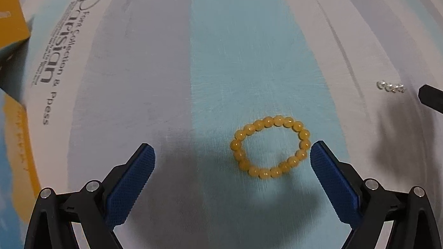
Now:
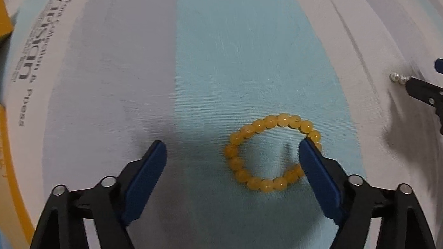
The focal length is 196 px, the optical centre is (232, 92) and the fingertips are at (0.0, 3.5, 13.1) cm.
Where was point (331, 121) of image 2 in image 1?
[319, 122]
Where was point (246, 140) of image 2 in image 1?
[248, 136]
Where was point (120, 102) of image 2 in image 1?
[142, 104]
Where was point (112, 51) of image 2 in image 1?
[133, 61]
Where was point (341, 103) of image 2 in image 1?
[329, 106]
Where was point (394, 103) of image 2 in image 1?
[381, 108]
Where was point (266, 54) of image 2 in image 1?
[265, 64]
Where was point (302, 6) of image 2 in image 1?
[297, 19]
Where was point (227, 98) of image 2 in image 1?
[233, 102]
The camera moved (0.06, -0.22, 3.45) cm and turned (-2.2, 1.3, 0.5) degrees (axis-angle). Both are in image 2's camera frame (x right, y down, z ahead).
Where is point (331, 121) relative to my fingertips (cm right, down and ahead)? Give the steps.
Same point in image 1: (319, 122)
Lens distortion: too large to triangulate
Estimated depth ≈ 14.8 cm
Right of the camera ≈ 8.2 cm
Down from the camera ≈ 2.4 cm
From the fingertips = (right, down, depth) - fingertips = (8.2, 2.4, 14.8) - (0.0, 3.5, 13.1) = (8.2, -1.1, 1.7) cm
Is that point where the fingertips would close? no
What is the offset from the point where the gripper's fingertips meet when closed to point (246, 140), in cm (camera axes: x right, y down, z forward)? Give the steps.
Same point in image 1: (248, 136)
Lens distortion: small
Without the rotation = (248, 136) rotated by (2.2, -1.3, -0.5) degrees = (244, 128)
Disparity in y = 128 - 140 = -12 px
Pixels from centre = 128 - 92 = 36 px
Depth = (focal length * move down - pixels from centre * move ahead) / disparity = (196 * (-0.22) - 36 * 3.45) / (-12) = (-43.12 - 124.2) / (-12) = -167.32 / (-12) = 13.9 cm
Right of the camera = (x - centre x) * depth / focal length = (246 - 232) * 13.9 / 196 = 1.0 cm
Down from the camera = (y - centre y) * depth / focal length = (140 - 92) * 13.9 / 196 = 3.4 cm
From the fingertips = (right, down, depth) - fingertips = (1.0, 3.4, 13.9) - (0.0, 3.5, 13.1) = (1.0, -0.1, 0.8) cm
Is that point where the fingertips would close? maybe
